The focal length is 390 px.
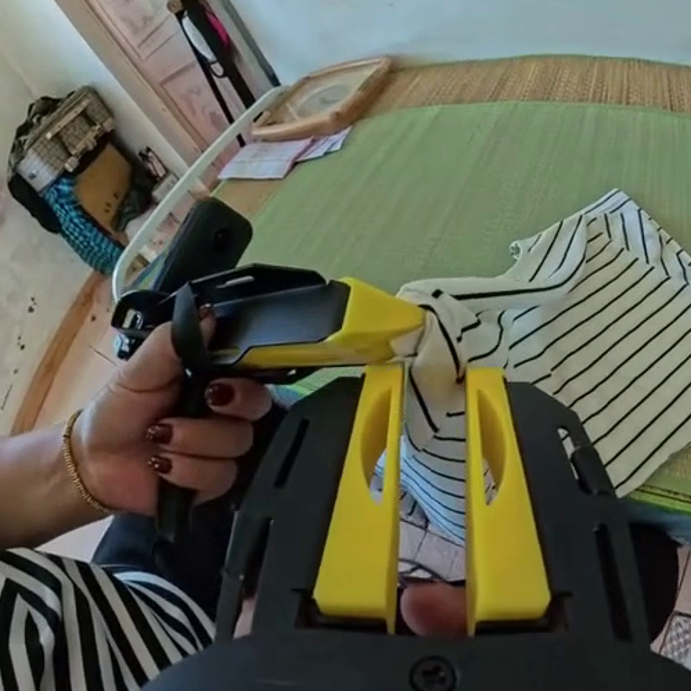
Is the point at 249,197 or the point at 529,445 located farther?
the point at 249,197

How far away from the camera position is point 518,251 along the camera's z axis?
0.50m

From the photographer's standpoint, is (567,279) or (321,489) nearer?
(321,489)

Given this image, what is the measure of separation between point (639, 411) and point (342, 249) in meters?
0.53

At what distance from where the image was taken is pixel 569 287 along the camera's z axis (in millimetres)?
423

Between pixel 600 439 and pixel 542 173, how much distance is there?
18.40 inches

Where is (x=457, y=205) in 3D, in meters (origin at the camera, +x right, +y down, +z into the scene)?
(0.179, -0.238, 0.612)

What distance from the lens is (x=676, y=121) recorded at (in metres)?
0.49

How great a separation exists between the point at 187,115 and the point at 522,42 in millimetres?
1712

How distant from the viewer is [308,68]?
119.6cm

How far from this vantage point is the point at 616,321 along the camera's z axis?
1.241ft

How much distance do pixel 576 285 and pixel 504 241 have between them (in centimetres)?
13.9

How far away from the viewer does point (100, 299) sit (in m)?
2.83

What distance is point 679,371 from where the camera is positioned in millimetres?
312

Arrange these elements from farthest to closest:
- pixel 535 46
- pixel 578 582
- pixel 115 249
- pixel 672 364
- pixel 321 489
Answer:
pixel 115 249, pixel 535 46, pixel 672 364, pixel 321 489, pixel 578 582

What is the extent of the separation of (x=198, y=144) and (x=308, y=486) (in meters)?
2.42

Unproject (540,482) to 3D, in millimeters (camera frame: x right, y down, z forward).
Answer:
(40, 29, 71)

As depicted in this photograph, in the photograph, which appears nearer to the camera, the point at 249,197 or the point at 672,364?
the point at 672,364

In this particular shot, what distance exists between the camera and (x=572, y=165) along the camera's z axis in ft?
1.79

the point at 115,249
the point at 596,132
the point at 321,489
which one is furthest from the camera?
the point at 115,249

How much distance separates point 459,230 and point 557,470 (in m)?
0.56

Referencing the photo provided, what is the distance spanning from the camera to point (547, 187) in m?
0.55

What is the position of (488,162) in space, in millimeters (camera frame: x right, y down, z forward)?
(245, -340, 637)
